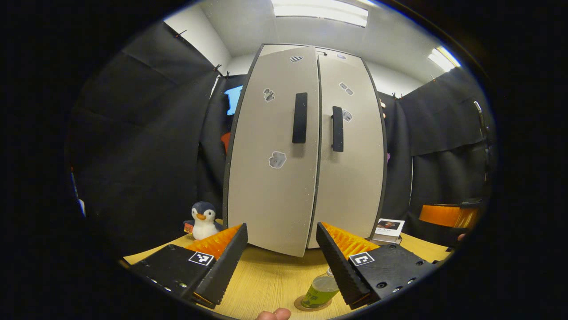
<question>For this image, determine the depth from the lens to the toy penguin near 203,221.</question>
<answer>46.8 cm</answer>
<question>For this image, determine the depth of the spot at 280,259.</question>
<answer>43.3 cm</answer>
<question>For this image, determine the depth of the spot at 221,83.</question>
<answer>90.7 cm</answer>
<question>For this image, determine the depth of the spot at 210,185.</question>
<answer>91.0 cm</answer>
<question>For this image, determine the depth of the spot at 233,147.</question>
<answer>37.2 cm</answer>
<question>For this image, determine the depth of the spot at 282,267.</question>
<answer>37.2 cm</answer>
